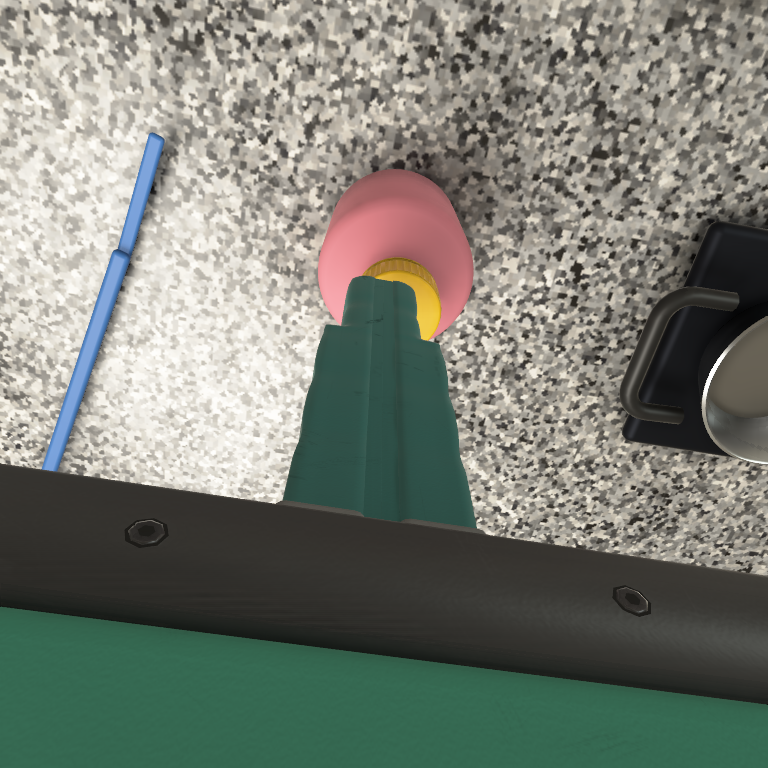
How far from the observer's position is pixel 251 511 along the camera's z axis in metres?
0.08

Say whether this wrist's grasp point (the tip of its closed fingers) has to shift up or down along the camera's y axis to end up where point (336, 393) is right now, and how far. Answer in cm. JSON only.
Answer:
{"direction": "down", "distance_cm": 2.6}

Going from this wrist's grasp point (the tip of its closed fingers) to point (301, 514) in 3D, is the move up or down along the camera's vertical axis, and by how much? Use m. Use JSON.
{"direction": "down", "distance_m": 0.040}

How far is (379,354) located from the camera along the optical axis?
150 millimetres

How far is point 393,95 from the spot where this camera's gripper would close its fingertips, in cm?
15.8

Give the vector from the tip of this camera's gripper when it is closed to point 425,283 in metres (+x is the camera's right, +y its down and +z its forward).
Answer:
(0.018, -0.014, 0.023)

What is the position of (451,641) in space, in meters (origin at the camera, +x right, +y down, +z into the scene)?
(0.007, 0.027, 0.065)

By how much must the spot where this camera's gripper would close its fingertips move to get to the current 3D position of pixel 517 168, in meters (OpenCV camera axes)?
(0.073, -0.090, 0.119)

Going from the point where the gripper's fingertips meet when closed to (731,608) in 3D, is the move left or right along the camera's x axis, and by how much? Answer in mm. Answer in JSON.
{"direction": "right", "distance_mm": 46}

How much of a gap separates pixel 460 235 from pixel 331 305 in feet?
0.21

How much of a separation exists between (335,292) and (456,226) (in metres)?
0.06

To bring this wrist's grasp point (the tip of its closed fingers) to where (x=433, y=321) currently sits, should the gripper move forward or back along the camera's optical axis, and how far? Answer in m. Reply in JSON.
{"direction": "forward", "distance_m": 0.031}

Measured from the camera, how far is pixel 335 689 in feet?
0.19

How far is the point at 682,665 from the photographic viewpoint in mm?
68

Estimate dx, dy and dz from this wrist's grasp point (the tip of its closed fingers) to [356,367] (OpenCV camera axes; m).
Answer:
(-0.004, 0.020, -0.067)

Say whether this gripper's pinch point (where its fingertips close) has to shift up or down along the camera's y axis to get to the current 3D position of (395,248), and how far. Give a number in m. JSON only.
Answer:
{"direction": "up", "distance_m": 0.031}

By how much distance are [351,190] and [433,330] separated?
109 millimetres

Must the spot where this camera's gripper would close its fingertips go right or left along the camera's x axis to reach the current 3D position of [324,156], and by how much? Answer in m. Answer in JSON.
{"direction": "left", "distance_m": 0.029}

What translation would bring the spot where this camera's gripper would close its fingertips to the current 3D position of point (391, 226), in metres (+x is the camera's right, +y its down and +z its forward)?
(0.005, -0.040, 0.045)

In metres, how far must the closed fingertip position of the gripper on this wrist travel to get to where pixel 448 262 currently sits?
0.07
